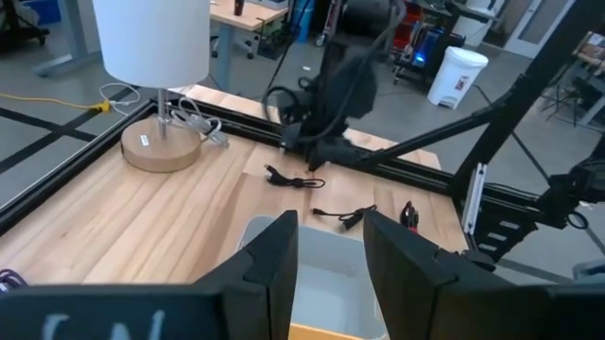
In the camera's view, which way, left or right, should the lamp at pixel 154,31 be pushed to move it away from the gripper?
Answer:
left
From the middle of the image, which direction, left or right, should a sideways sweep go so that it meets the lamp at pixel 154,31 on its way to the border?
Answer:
left
